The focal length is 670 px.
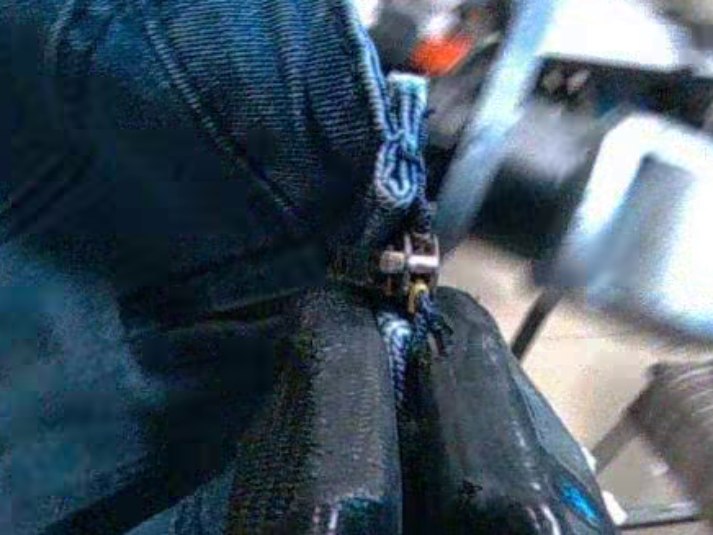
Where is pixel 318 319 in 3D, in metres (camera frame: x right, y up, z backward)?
(-0.005, -0.006, -0.074)

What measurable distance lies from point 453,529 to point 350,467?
0.011 metres

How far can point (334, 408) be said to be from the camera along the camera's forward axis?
6.4cm

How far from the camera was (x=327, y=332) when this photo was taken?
0.072 metres

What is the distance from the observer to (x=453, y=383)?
0.070m

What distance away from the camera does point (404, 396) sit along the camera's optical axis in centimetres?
7.8

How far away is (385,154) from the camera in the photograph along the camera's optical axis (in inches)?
3.39

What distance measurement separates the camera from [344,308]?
78 millimetres

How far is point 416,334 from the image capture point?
8.1 cm

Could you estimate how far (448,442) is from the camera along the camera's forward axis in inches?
2.56

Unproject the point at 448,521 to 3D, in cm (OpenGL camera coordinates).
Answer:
(0.8, -2.3, -6.1)

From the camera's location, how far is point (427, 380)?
7.3cm

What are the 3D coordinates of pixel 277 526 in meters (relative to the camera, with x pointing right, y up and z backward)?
(-0.007, -0.022, -0.057)
